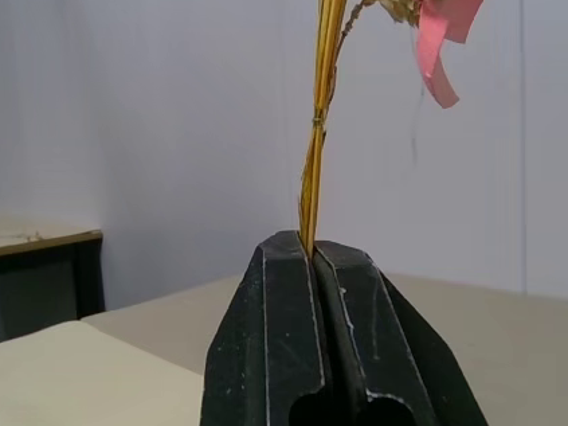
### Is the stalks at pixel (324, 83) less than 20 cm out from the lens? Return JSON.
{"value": true}

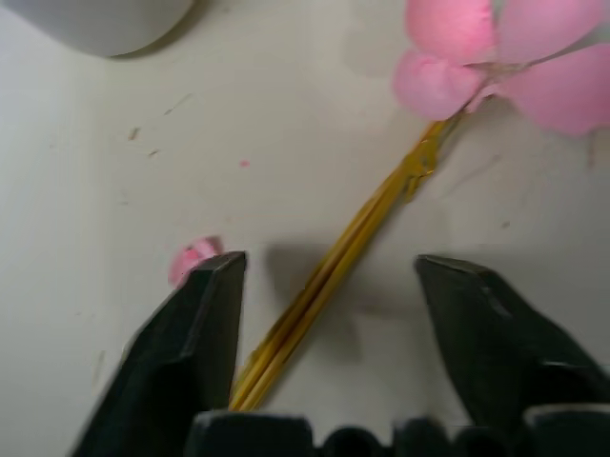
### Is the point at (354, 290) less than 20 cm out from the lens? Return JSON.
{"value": true}

